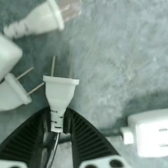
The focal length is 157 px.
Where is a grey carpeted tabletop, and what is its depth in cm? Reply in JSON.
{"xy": [121, 63], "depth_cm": 11.8}
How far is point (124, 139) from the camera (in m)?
0.123
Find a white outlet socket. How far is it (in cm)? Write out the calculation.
Pixel: (155, 131)
Opposite edges: (148, 111), (153, 157)
Apparent span = √((153 - 148)² + (157 - 111)²) = 46 px
True span ≈ 3.4 cm
Depth = focal length · true span / apparent span = 157 · 3.4 / 46 = 11.6 cm
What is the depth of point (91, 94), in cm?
11.9
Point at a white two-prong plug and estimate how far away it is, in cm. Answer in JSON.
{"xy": [59, 92], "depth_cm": 11.1}
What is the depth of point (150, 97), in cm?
12.3
